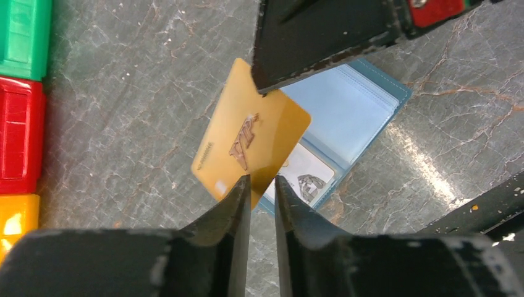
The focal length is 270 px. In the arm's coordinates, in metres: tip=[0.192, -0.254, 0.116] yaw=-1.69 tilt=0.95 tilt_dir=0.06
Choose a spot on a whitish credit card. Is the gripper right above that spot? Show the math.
Whitish credit card: pixel (306, 176)
Spot straight below the gripper: (262, 182)
Offset right in the picture ~ 0.015 m
Offset up in the picture ~ -0.001 m
Picture right, in the arm's axes = (cos(yaw), sin(yaw)) = (cos(-1.69), sin(-1.69)) = (-0.119, -0.993)
Picture up, in the arm's axes = (-sin(yaw), cos(yaw)) = (0.993, -0.119)
Move = offset right * picture right + offset up * picture up = 0.015 * (-0.119, -0.993) + (-0.001) * (0.993, -0.119) = (-0.003, -0.015) m
Target = tip + move = (0.192, -0.254) + (-0.003, -0.015) = (0.189, -0.269) m
Length of the move = sqrt((-0.003)**2 + (-0.015)**2) = 0.015 m
Lined up (within 0.02 m)? 0.015 < 0.02, so yes
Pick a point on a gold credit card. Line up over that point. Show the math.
Gold credit card: pixel (250, 140)
Spot straight below the gripper: (262, 182)
Offset right in the picture ~ -0.004 m
Offset up in the picture ~ 0.023 m
Picture right, in the arm's axes = (cos(yaw), sin(yaw)) = (cos(-1.69), sin(-1.69)) = (-0.119, -0.993)
Picture up, in the arm's axes = (-sin(yaw), cos(yaw)) = (0.993, -0.119)
Move = offset right * picture right + offset up * picture up = -0.004 * (-0.119, -0.993) + 0.023 * (0.993, -0.119) = (0.023, 0.001) m
Target = tip + move = (0.192, -0.254) + (0.023, 0.001) = (0.215, -0.253) m
Length of the move = sqrt(0.023**2 + 0.001**2) = 0.023 m
Lined up already (within 0.02 m)? 0.023 >= 0.02, so no
